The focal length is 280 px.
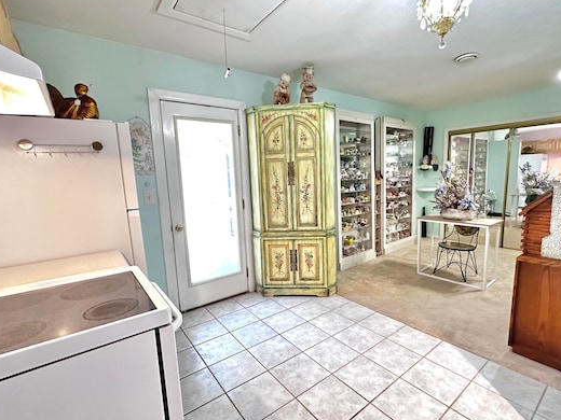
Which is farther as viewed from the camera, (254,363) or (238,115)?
(238,115)

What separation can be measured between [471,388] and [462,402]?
15 centimetres

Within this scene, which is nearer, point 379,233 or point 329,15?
point 329,15

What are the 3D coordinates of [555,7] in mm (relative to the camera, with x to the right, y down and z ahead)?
(1854, -1369, 1769)

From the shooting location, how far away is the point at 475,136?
5209mm

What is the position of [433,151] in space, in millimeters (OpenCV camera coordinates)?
(2852, -1089, 4975)

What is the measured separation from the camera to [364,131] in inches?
158

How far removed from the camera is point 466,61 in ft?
8.70

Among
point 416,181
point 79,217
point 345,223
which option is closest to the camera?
point 79,217

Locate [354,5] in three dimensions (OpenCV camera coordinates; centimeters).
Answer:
(48, -132, 178)

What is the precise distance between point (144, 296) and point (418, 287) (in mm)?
2994

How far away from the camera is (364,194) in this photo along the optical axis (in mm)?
4074

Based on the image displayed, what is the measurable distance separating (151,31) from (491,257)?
4.97m

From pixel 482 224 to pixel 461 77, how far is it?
5.72 ft

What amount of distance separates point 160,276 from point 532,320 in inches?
115

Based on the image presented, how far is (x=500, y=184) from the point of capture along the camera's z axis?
5.41 meters

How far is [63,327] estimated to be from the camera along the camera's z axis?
2.51 feet

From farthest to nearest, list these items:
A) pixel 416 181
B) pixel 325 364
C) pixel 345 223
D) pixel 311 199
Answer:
pixel 416 181
pixel 345 223
pixel 311 199
pixel 325 364

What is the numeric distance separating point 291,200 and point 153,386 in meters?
2.20

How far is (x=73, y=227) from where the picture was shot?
154 cm

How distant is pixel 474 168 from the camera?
5403 millimetres

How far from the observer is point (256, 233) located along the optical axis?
118 inches

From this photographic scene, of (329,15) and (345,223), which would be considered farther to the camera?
(345,223)
